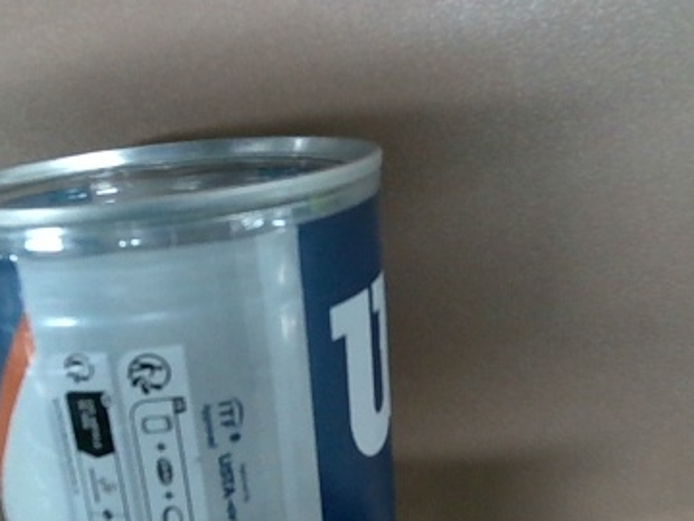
Q1. Do you see a can anywhere? Answer yes or no.
A1. Yes

